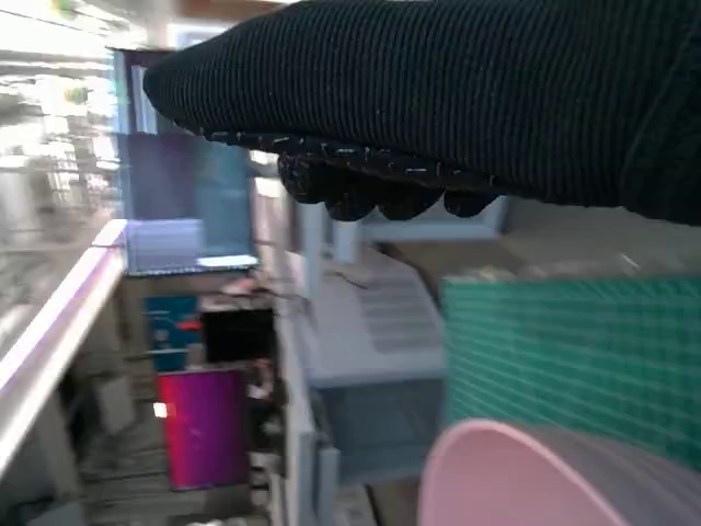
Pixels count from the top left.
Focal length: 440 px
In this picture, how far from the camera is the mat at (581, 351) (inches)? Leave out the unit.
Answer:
12.4
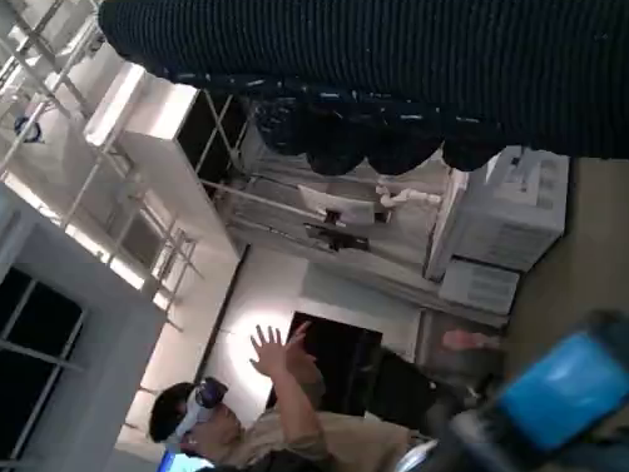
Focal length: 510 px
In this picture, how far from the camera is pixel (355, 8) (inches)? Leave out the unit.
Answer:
3.8
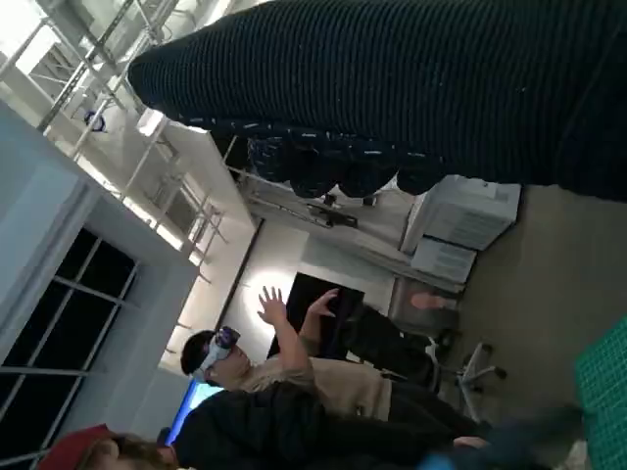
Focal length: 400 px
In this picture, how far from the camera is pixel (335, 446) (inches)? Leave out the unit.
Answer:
28.4
